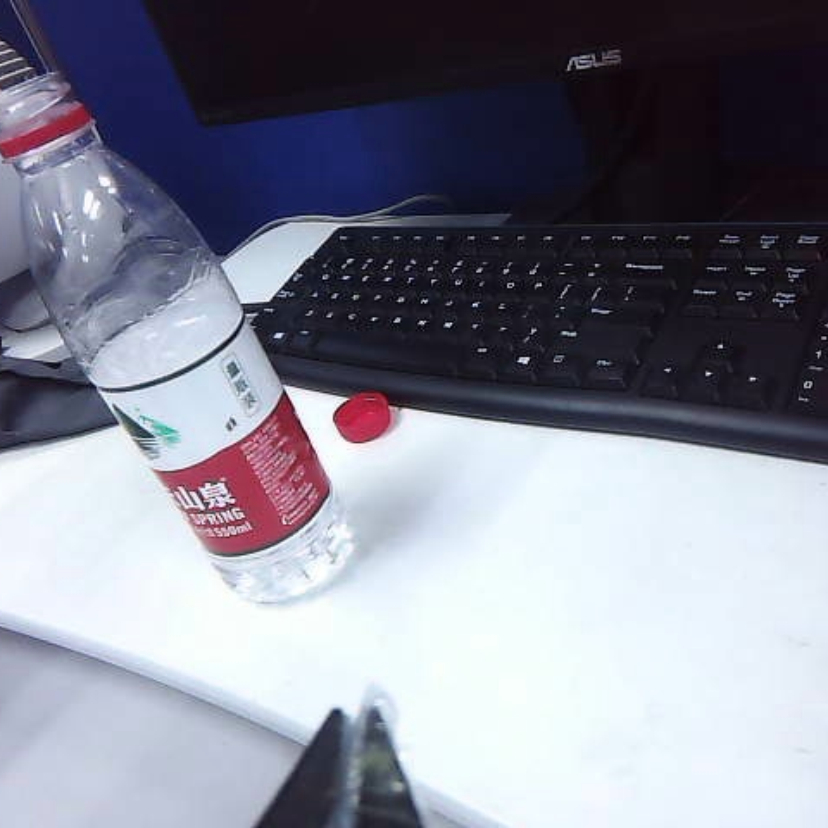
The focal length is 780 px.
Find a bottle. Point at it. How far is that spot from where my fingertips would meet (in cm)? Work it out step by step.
Where the fingertips would meet: at (352, 716), depth ≈ 9.6 cm
Bottle: at (137, 294), depth ≈ 26.8 cm
Forward = object depth - fingertip depth = 26.8 - 9.6 = 17.2 cm
Right of the fingertips ≈ -8.9 cm
Down from the fingertips ≈ -7.7 cm
Total distance = sqrt(forward^2 + right^2 + down^2) = sqrt(17.2^2 + (-8.9)^2 + (-7.7)^2) = 20.8 cm
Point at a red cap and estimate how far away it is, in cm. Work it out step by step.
Location: (364, 418)
Opposite edges: (338, 430), (387, 405)
Size in the image = sqrt((387 - 338)^2 + (430 - 405)^2) = 55 px
Physical size ≈ 3.1 cm
Distance = focal length * physical size / size in the image = 780 * 3.1 / 55 = 44.0 cm
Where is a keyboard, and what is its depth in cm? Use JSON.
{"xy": [789, 340], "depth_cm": 36.3}
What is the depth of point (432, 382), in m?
0.441
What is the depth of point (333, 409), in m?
0.477
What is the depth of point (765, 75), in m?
0.491
